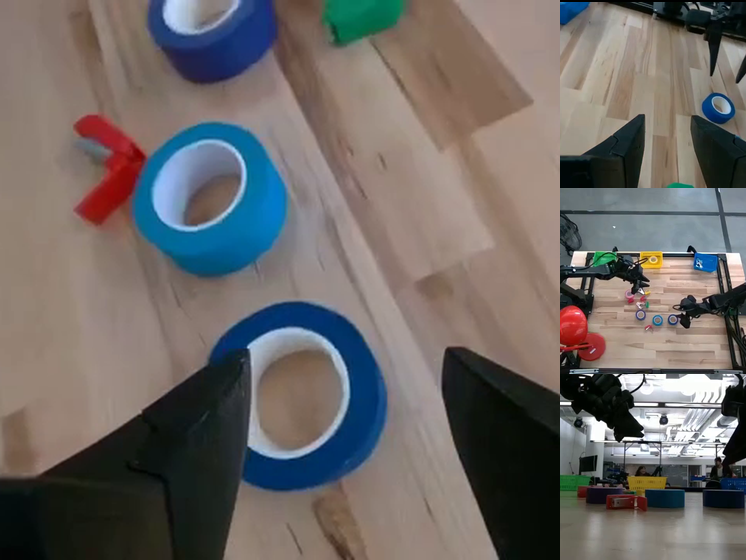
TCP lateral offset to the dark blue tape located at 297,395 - Left 14 millimeters
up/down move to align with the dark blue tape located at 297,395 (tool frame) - Down 52 millimeters
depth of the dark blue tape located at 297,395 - 190 millimeters
